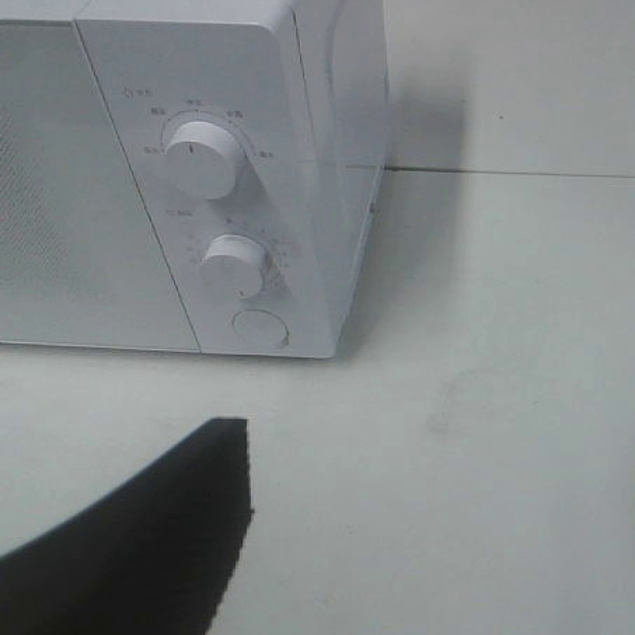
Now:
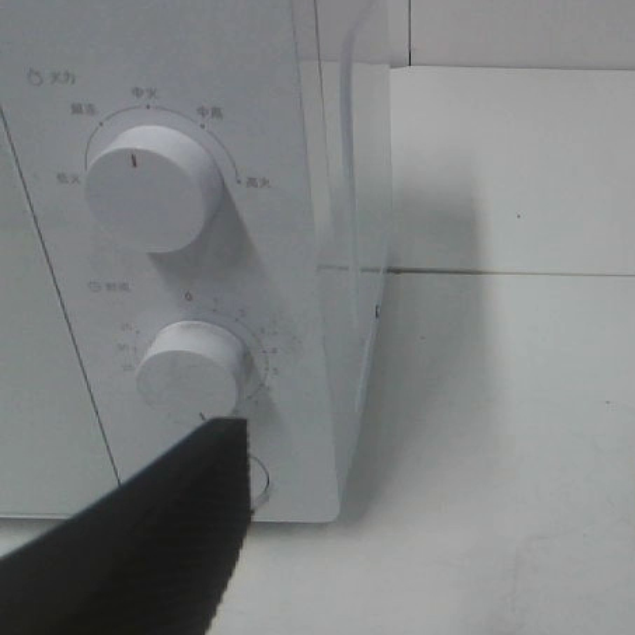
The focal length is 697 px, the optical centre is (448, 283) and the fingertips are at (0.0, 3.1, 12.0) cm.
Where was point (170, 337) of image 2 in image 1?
[219, 245]
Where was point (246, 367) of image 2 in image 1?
[267, 264]
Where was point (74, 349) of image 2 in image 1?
[160, 247]
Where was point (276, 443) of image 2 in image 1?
[291, 309]
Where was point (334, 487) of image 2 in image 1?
[330, 337]
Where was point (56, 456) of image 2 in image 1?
[151, 310]
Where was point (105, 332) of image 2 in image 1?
[178, 239]
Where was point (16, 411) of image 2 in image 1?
[124, 282]
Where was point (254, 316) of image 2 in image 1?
[270, 232]
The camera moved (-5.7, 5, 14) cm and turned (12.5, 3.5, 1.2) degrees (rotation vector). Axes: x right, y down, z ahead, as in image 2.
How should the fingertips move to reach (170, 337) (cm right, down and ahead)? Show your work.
Match in image 1: (219, 245)
Lens distortion: small
With the camera's turn undone = (219, 245) rotated by (-12.5, -3.5, -1.2) degrees = (168, 405)
Parallax in y = 405 - 337 = 68 px
Pixels from centre = 405 - 283 = 122 px
Depth = (focal length * move down - pixels from centre * move ahead) / parallax = (697 * 5 - 122 * 14) / 68 = (3485 - 1708) / 68 = 1777 / 68 = 26.1 cm
Right of the camera = (x - centre x) * depth / focal length = (170 - 448) * 26.1 / 697 = -10.4 cm
Down from the camera = (y - centre y) * depth / focal length = (337 - 283) * 26.1 / 697 = 2.0 cm
Offset = (right, down, depth) - fingertips = (-10.4, 2.0, 26.1) - (0.0, 3.1, 12.0) = (-10.4, -1.1, 14.1) cm
Would closing now pinch that exact spot? no
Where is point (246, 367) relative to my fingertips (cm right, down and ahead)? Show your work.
Match in image 1: (267, 264)
Lens distortion: small
With the camera's turn undone = (267, 264) rotated by (-12.5, -3.5, -1.2) degrees = (218, 423)
Parallax in y = 423 - 367 = 56 px
Pixels from centre = 423 - 283 = 140 px
Depth = (focal length * move down - pixels from centre * move ahead) / parallax = (697 * 5 - 140 * 14) / 56 = (3485 - 1960) / 56 = 1525 / 56 = 27.2 cm
Right of the camera = (x - centre x) * depth / focal length = (246 - 448) * 27.2 / 697 = -7.9 cm
Down from the camera = (y - centre y) * depth / focal length = (367 - 283) * 27.2 / 697 = 3.3 cm
Offset = (right, down, depth) - fingertips = (-7.9, 3.3, 27.2) - (0.0, 3.1, 12.0) = (-7.9, 0.2, 15.2) cm
Would closing now pinch that exact spot? no
